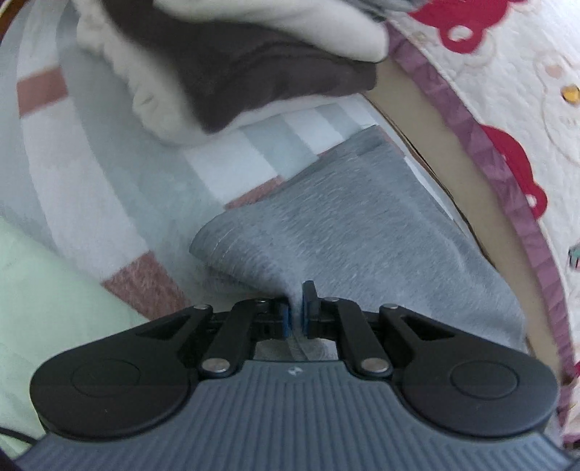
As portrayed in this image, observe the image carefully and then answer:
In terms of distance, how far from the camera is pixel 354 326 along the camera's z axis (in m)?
0.08

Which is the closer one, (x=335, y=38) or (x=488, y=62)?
(x=335, y=38)

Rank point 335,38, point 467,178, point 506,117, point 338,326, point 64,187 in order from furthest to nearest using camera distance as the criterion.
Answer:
point 467,178 > point 506,117 > point 335,38 > point 64,187 > point 338,326

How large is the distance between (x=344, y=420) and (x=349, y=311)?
5.4 centimetres

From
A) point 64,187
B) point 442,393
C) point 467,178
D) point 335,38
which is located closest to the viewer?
point 442,393

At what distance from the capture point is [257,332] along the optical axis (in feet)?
0.32

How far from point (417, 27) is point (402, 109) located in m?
0.18

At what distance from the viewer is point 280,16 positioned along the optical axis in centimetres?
15.0

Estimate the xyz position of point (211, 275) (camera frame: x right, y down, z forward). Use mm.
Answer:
(-55, 32, 174)

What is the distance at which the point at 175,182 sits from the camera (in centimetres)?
19.4

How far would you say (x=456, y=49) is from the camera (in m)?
0.34

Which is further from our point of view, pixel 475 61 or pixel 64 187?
pixel 475 61

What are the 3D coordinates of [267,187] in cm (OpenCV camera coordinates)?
(-2.3, -3.7, 23.7)

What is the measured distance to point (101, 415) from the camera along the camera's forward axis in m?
0.04

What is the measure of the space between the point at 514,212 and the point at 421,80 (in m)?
0.30

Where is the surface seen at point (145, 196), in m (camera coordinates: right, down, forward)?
(-0.109, -0.024, 0.177)

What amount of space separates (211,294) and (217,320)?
0.268ft

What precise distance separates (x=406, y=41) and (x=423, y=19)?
0.06 m

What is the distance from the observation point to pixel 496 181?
38.9 cm

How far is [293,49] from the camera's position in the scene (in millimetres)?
190

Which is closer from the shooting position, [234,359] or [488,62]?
[234,359]

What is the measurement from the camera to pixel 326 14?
173 millimetres

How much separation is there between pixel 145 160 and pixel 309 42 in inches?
6.81
